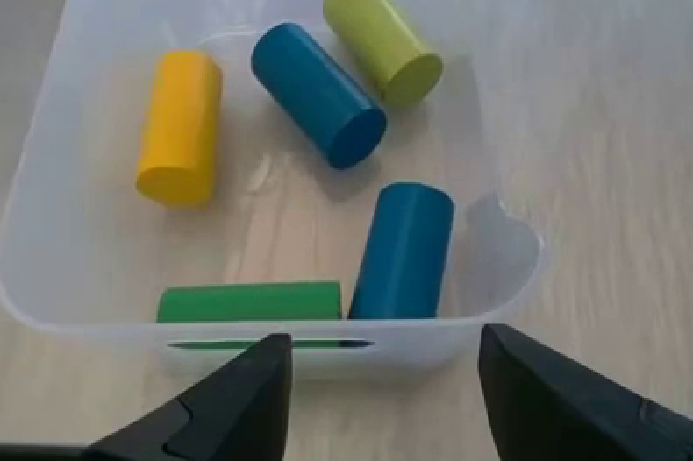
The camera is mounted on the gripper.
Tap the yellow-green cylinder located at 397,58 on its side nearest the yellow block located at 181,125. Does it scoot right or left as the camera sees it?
right

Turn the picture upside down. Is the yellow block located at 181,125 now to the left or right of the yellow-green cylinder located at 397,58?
right

